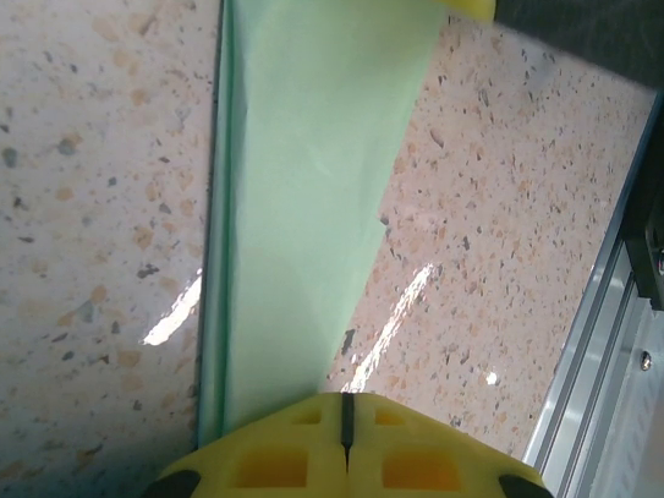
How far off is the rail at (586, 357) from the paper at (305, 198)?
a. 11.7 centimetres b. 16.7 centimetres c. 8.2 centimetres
b. 16.7 centimetres
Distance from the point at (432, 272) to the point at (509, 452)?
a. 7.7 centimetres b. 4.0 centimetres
a. 7.7 centimetres
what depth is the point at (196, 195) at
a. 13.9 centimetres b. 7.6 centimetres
b. 7.6 centimetres
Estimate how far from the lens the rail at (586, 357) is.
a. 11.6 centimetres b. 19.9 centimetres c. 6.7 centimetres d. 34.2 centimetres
b. 19.9 centimetres
